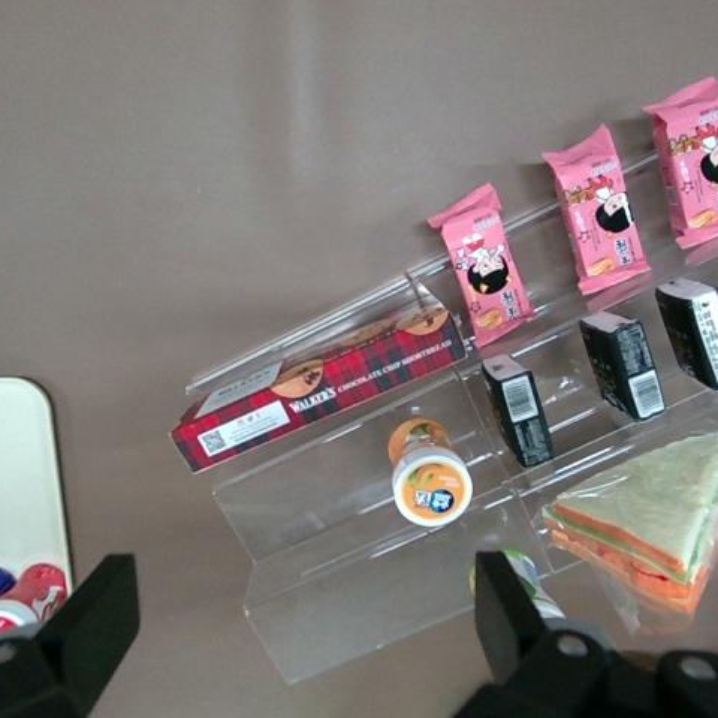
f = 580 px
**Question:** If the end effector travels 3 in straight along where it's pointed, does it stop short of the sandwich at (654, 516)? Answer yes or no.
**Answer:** yes

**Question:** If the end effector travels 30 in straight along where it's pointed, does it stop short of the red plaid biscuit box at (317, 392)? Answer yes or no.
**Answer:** no

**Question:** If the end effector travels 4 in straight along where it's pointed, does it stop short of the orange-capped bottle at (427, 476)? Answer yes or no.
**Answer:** yes

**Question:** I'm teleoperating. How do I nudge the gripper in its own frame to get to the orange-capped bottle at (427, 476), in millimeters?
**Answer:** right: 63 mm; down: 58 mm; forward: 238 mm

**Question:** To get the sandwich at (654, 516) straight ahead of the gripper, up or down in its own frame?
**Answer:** down

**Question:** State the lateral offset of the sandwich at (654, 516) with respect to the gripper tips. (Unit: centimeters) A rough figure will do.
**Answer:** right: 20 cm

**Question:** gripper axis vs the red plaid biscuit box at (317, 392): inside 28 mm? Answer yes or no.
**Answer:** yes

